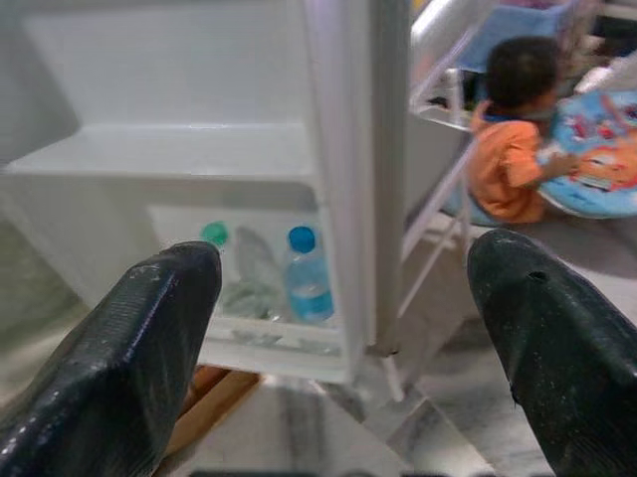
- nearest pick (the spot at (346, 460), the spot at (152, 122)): The spot at (152, 122)
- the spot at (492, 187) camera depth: 119.4 centimeters
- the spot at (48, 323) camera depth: 57.7 centimeters
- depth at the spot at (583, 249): 101.9 centimeters
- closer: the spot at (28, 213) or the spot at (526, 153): The spot at (28, 213)
